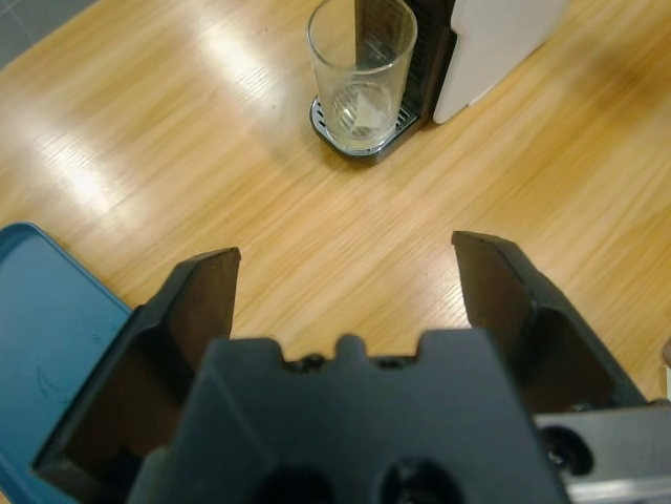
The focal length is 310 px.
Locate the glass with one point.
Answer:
(362,64)

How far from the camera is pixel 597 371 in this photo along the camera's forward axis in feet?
0.21

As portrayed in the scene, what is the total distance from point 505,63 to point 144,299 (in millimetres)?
389

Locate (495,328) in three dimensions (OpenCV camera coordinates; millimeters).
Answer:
(46, 17, 94)

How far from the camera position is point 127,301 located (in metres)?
0.27

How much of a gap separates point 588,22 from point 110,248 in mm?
540

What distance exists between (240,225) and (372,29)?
0.19 m

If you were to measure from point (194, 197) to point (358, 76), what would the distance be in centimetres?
18.4

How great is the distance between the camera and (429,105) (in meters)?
0.27

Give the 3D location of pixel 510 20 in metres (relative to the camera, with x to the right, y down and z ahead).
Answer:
(0.124, -0.186, 0.226)

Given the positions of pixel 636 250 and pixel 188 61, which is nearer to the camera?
pixel 636 250

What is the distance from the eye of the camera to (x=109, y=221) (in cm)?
28.8

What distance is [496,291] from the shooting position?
3.72 inches

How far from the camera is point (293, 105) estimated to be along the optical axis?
1.020 ft

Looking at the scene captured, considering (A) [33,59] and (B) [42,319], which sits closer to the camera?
(B) [42,319]

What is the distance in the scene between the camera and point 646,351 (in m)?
0.24

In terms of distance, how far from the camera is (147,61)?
12.99 inches

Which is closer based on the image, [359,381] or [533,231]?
[359,381]
